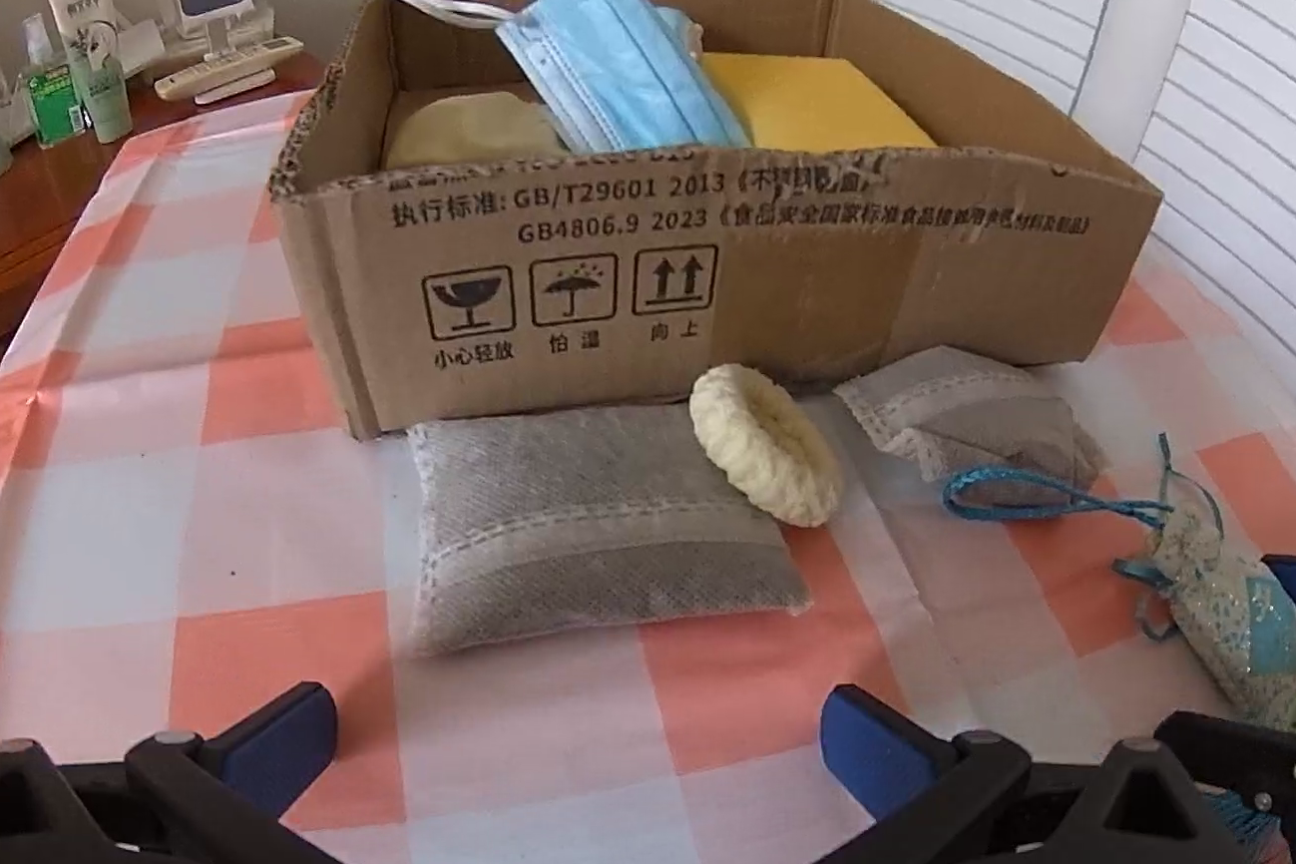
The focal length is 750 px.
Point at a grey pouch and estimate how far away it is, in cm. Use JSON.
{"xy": [589, 524], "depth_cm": 15.8}
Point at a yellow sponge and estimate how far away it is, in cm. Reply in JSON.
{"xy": [807, 99], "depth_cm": 23.5}
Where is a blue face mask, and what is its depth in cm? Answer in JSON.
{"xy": [618, 75], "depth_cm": 20.7}
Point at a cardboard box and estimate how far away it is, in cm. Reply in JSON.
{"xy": [788, 283], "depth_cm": 17.2}
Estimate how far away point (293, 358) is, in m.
0.214
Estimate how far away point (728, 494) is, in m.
0.166
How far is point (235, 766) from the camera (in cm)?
9.4
